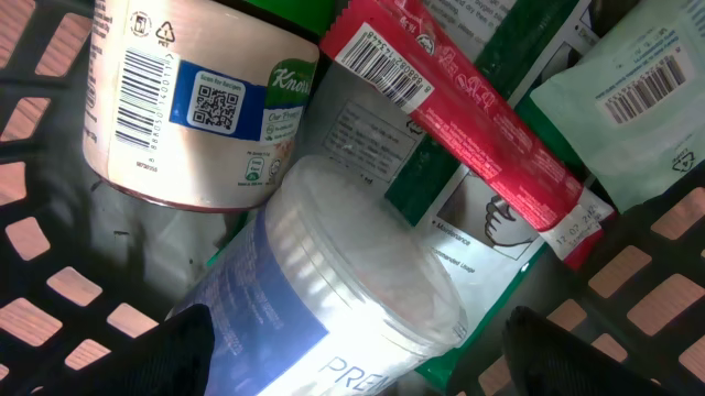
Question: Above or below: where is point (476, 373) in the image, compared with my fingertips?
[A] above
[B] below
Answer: [B]

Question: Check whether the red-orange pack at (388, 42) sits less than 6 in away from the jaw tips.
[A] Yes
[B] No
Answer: [A]

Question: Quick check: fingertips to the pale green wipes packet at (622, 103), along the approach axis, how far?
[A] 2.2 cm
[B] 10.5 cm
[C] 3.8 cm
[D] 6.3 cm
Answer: [D]

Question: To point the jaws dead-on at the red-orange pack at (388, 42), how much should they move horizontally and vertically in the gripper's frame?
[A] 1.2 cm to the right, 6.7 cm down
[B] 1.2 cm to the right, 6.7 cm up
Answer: [B]

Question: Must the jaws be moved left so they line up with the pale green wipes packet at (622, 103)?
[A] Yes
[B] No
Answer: [B]

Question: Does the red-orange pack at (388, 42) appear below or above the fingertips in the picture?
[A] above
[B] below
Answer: [A]

